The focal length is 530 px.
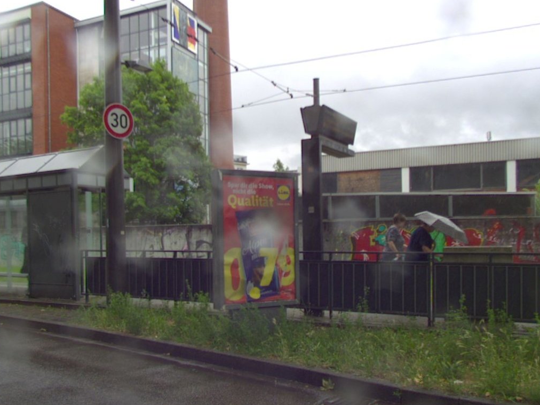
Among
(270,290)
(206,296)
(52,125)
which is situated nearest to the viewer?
(270,290)

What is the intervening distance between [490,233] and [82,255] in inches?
472

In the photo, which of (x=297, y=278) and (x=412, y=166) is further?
(x=412, y=166)

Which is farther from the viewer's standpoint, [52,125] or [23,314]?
[52,125]

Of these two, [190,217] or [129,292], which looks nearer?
[129,292]

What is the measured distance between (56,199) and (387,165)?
16.4m

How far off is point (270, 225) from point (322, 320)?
1.60 metres

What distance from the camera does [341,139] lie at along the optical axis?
29.9 feet

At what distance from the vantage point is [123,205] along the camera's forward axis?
30641mm

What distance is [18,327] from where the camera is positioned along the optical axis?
29.3ft

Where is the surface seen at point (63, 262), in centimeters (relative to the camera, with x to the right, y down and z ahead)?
(-411, 116, 1028)

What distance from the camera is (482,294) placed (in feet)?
23.0

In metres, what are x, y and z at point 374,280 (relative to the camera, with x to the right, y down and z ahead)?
(1.46, 1.07, 7.56)

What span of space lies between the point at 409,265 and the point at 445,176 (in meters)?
16.6

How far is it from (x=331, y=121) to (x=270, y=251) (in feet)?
7.95

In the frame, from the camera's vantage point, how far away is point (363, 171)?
24.3m

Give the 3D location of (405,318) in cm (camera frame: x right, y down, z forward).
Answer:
(194, 163, 772)

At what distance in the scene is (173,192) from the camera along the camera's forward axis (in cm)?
3307

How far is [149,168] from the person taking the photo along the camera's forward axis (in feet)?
104

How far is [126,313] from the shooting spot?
7939 millimetres

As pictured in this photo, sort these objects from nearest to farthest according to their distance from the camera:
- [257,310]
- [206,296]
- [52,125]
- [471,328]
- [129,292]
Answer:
[471,328] < [257,310] < [206,296] < [129,292] < [52,125]

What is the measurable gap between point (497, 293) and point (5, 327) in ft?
26.6

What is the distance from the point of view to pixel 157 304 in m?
8.51
